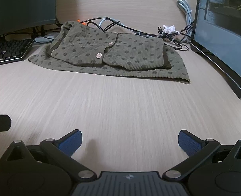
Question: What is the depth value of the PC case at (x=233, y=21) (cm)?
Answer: 25.5

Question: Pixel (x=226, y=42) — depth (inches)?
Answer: 11.5

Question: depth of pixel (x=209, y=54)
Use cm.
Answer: 37.8

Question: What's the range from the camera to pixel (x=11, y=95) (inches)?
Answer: 9.4

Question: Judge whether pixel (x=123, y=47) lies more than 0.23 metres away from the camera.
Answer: yes

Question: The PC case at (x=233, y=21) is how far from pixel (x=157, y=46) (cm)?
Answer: 21.8

